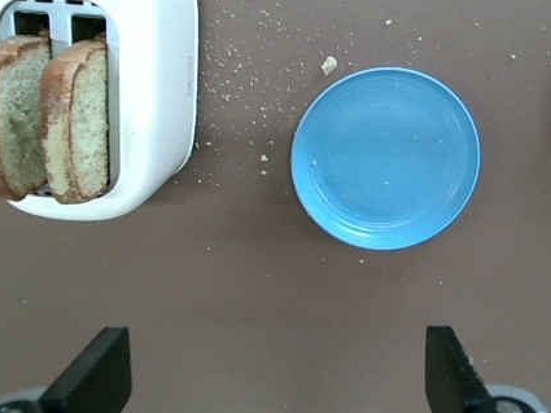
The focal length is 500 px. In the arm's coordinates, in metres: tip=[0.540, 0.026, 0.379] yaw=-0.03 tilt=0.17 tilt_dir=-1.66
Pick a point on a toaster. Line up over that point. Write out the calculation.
Toaster: at (152, 51)
Going straight down, the gripper lands at: (304, 118)
Offset right in the image: about -0.110 m
Offset up in the image: about 0.079 m
Image right, in the arm's axes = (cos(yaw), sin(yaw)) = (cos(-0.03), sin(-0.03)) = (1.000, -0.030)
Image up, in the arm's axes = (-sin(yaw), cos(yaw)) = (0.030, 1.000)
Move = offset right * image right + offset up * image up = -0.110 * (1.000, -0.030) + 0.079 * (0.030, 1.000) = (-0.108, 0.082) m
Goal = tip + move = (0.540, 0.026) + (-0.108, 0.082) = (0.432, 0.108) m
Length of the move = sqrt((-0.108)^2 + 0.082^2) = 0.136 m
Lined up to begin with (within 0.02 m)? 0.136 >= 0.02, so no
